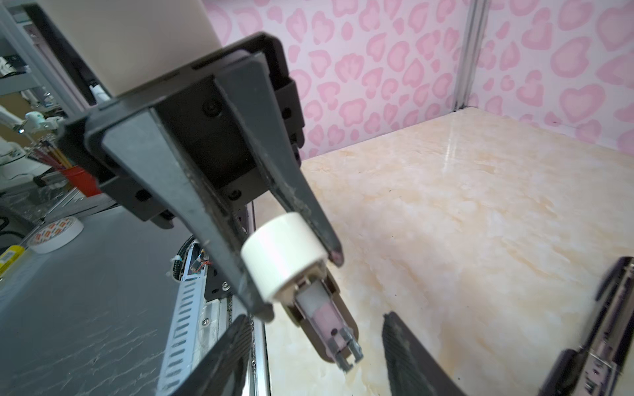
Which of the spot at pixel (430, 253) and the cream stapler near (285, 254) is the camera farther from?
the spot at pixel (430, 253)

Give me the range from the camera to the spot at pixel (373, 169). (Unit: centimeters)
around 52.5 centimeters

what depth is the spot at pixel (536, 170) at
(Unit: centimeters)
around 42.5 centimeters

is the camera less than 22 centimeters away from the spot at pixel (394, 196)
no

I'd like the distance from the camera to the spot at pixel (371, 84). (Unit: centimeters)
around 66.0 centimeters

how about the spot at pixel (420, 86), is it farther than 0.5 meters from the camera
yes

